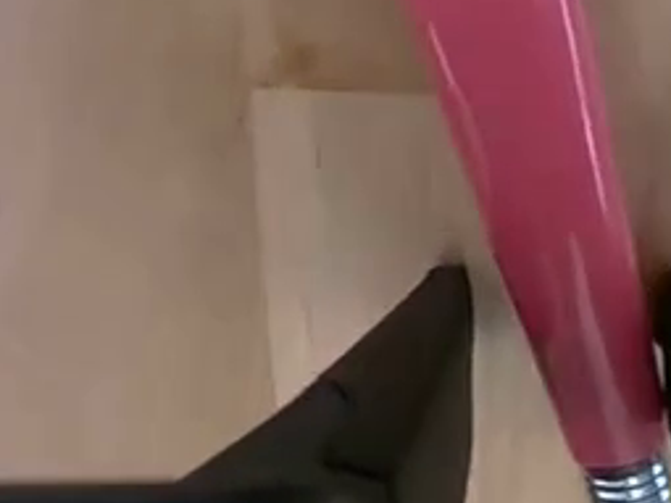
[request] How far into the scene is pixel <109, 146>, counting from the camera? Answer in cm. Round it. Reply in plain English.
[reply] The range from the camera to pixel <109, 146> is 10 cm.
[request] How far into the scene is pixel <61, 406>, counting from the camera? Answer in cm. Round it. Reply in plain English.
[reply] The range from the camera to pixel <61, 406> is 12 cm.
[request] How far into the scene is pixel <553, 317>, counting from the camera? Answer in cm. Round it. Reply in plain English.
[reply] The range from the camera to pixel <553, 317> is 9 cm.
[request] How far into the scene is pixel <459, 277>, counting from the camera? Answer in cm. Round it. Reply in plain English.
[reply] The range from the camera to pixel <459, 277> is 10 cm.
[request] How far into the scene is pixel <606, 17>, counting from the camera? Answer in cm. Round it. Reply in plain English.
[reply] The range from the camera to pixel <606, 17> is 8 cm.
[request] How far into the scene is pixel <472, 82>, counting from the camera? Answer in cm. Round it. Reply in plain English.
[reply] The range from the camera to pixel <472, 82> is 8 cm.
